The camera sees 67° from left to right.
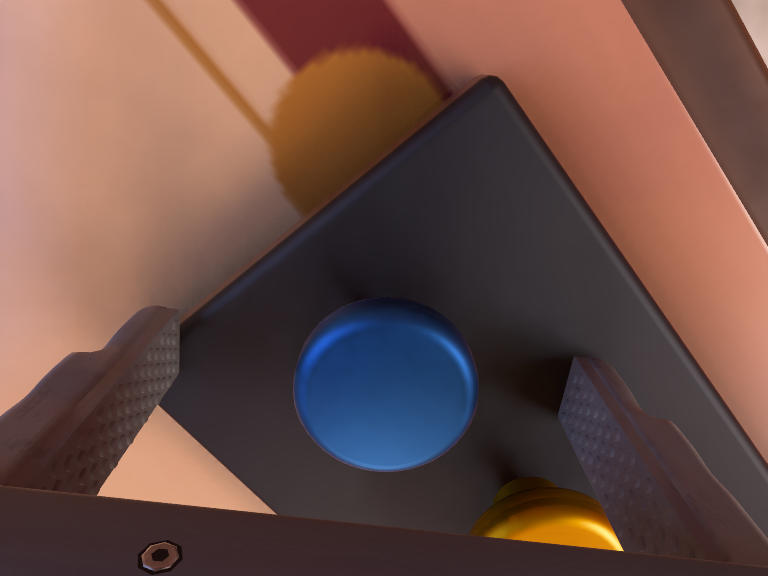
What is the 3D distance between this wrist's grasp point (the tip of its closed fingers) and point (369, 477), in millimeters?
39

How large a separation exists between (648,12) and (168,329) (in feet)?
0.48

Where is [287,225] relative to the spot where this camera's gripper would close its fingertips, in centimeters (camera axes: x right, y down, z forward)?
(-2.6, -3.9, 0.7)

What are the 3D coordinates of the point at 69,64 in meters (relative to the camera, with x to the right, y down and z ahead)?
(-0.083, -0.059, 0.154)

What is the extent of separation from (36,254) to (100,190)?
29mm

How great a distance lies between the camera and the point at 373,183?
145 millimetres

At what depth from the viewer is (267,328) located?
15.9 cm

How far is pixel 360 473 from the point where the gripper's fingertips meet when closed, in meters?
0.04

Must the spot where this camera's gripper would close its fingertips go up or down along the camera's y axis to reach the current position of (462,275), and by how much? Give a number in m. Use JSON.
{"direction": "up", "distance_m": 0.024}

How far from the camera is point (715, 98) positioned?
0.16 metres

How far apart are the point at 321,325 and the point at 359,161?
5.3 cm

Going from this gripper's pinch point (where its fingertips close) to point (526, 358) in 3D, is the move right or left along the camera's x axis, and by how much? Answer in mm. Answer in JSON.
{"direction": "right", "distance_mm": 42}

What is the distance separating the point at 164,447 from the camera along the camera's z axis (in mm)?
197

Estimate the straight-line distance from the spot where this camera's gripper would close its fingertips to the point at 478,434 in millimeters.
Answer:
38

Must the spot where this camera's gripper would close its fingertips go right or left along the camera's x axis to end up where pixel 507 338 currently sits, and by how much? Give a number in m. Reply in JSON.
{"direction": "right", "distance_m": 0.036}

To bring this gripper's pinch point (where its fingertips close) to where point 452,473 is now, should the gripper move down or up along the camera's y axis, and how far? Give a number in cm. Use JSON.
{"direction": "down", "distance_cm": 3.5}

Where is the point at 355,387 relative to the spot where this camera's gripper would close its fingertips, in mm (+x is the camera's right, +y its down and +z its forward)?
(-4, 2, -29)

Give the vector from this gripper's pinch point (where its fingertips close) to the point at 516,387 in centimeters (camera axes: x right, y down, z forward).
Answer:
(4.0, 0.7, 0.2)

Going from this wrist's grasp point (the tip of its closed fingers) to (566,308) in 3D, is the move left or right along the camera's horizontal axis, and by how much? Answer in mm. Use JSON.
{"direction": "right", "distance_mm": 51}

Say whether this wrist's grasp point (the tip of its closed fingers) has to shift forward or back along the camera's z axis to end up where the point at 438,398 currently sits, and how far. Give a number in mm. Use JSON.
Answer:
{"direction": "back", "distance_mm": 28}
